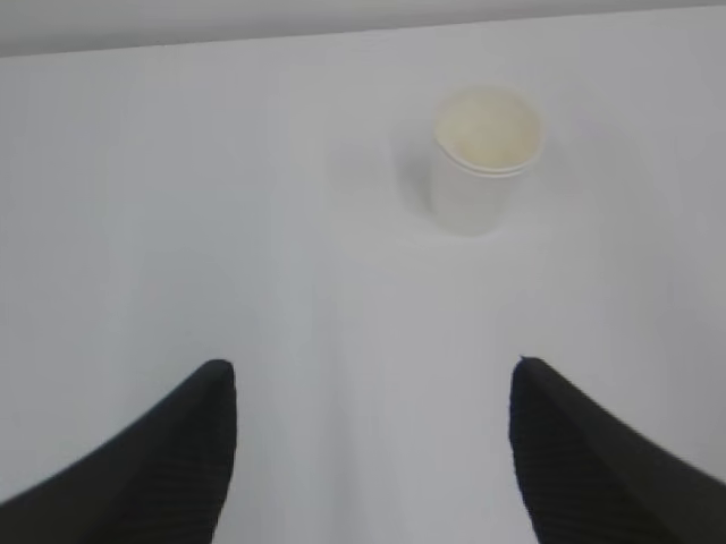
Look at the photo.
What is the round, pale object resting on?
It is resting on a plain white surface.
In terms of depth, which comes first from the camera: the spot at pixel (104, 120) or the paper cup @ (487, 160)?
The paper cup @ (487, 160).
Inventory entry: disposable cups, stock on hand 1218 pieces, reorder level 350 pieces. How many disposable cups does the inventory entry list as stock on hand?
The entry lists 1218 pieces in stock.
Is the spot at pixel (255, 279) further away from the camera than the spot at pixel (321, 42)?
No.
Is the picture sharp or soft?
The picture is soft and slightly blurry.
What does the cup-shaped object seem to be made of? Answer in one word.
Paper
